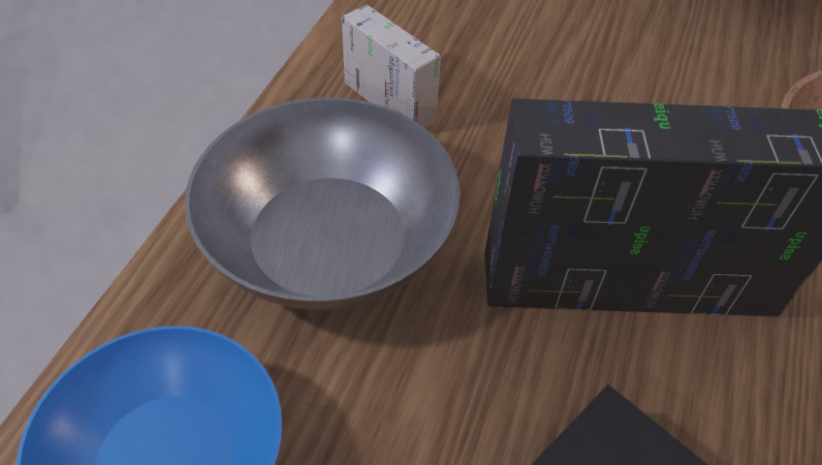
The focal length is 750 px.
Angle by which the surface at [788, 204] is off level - 90 degrees
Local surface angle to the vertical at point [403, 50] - 90 degrees
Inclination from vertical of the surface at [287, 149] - 40 degrees
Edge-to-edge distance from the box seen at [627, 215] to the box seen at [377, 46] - 102 mm
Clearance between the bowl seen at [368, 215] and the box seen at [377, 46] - 25 mm
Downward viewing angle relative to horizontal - 51 degrees
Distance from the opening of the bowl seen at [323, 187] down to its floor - 39 mm
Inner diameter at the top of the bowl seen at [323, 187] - 140 mm
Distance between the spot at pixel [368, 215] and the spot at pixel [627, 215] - 156 mm
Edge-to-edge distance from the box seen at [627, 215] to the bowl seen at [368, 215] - 18 mm
